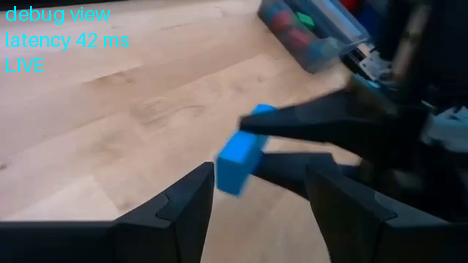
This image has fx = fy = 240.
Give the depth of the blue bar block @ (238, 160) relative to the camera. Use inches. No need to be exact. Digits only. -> 5
